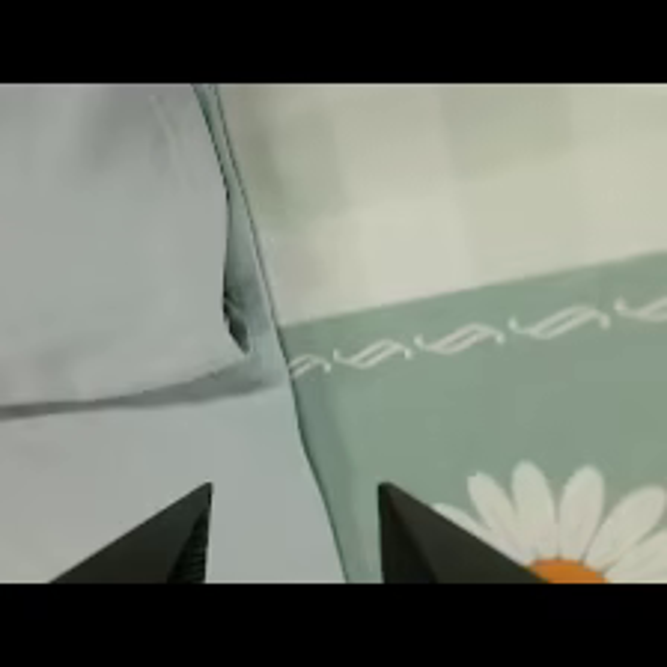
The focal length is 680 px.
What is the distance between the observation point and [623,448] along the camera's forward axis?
10.08 inches

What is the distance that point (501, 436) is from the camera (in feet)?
0.90

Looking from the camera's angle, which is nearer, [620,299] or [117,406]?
[620,299]

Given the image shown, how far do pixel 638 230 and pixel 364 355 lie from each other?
0.11m

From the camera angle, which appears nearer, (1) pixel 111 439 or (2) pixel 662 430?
(2) pixel 662 430

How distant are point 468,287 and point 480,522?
0.10m

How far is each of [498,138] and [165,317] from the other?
165mm

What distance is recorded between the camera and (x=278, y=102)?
10.41 inches

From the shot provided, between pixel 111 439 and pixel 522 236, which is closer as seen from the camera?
pixel 522 236

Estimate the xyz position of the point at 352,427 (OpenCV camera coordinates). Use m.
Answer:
(0.028, 0.025, 0.298)

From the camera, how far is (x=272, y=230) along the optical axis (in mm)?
284

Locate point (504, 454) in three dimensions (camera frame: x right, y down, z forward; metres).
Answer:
(0.087, 0.034, 0.276)

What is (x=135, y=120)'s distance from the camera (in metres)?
0.29

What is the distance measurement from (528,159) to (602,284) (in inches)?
2.02

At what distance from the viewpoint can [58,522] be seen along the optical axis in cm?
39.3

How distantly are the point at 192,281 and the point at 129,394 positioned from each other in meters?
0.07

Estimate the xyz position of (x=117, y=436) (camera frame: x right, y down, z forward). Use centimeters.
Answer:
(-9.0, 3.4, 35.6)

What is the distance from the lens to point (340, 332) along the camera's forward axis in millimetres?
288

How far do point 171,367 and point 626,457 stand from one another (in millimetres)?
199

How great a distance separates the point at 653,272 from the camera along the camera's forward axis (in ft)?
0.77

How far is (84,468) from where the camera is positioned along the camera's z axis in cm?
37.3
